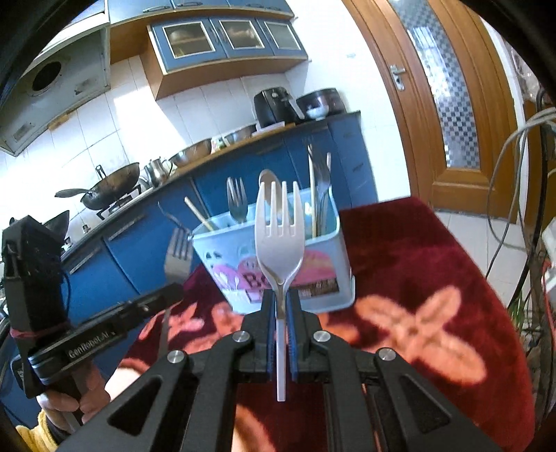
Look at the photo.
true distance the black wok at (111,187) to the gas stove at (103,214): 191 mm
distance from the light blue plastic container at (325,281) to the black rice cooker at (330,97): 1382 mm
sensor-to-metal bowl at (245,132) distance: 1082 mm
